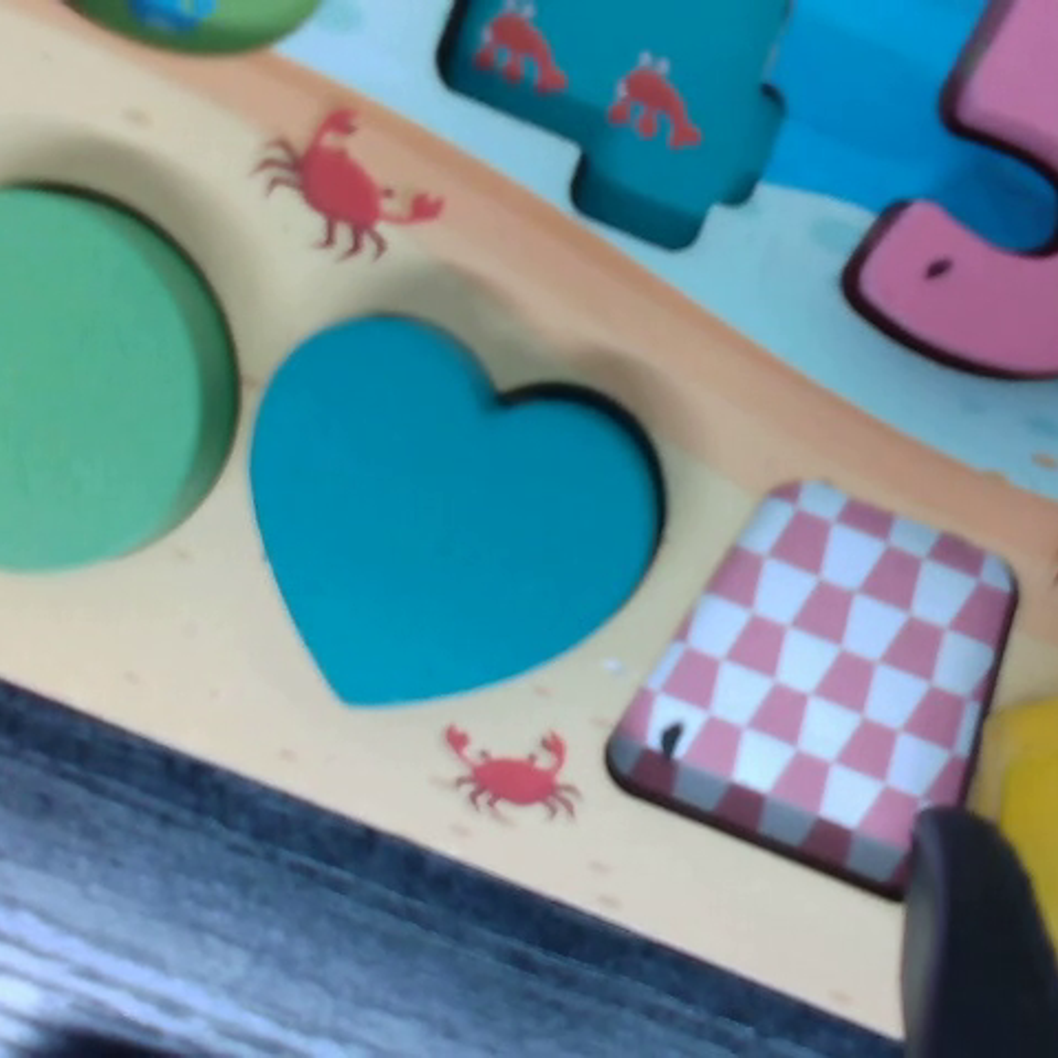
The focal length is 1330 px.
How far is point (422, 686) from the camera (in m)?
0.096
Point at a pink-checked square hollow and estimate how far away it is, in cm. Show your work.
Location: (827, 655)
Endpoints: (756, 841), (891, 513)
Span in the image = √((891 - 756)² + (841 - 513)²) = 355 px
True span ≈ 2.8 cm
Depth = focal length × true span / span in the image = 1330 × 2.8 / 355 = 10.5 cm
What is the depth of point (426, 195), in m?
0.094
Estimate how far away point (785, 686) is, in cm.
10.2
